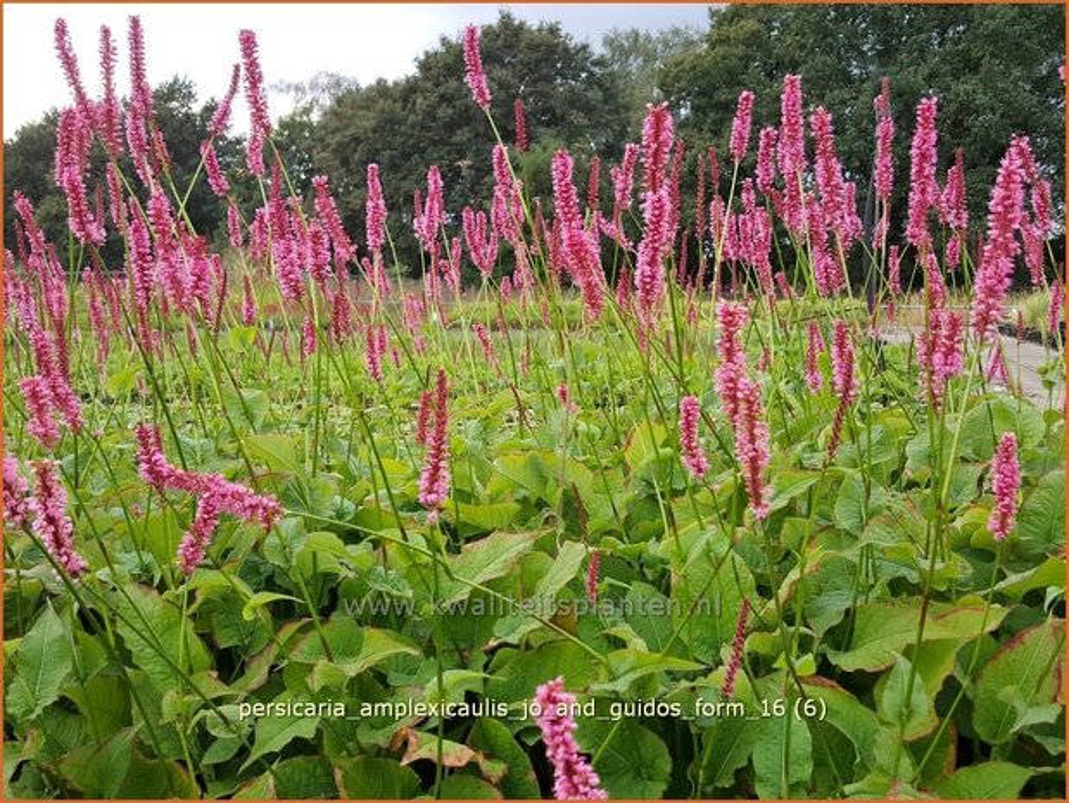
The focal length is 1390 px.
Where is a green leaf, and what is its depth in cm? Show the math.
Pixel: (902, 631)
Edges: (828, 651), (1004, 608)
Apparent span = √((1004 - 828)² + (651 - 608)²) = 181 px
True span ≈ 12.7 cm
Distance = focal length · true span / apparent span = 1390 · 12.7 / 181 = 97.5 cm
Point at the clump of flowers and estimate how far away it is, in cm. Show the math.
Pixel: (206, 498)
Edges: (139, 451), (268, 529)
Apparent span = √((268 - 139)² + (529 - 451)²) = 151 px
True span ≈ 9.8 cm
Distance = focal length · true span / apparent span = 1390 · 9.8 / 151 = 90.2 cm
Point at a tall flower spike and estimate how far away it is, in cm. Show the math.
Pixel: (923, 173)
Edges: (917, 247), (928, 99)
Apparent span = √((928 - 917)² + (247 - 99)²) = 148 px
True span ≈ 11.0 cm
Distance = focal length · true span / apparent span = 1390 · 11.0 / 148 = 103.3 cm
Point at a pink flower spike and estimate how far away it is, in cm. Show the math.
Pixel: (437, 453)
Edges: (434, 518), (442, 370)
Apparent span = √((442 - 434)² + (518 - 370)²) = 148 px
True span ≈ 9.3 cm
Distance = focal length · true span / apparent span = 1390 · 9.3 / 148 = 87.3 cm
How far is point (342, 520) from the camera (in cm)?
120.3
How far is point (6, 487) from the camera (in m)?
0.811
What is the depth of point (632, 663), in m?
0.890
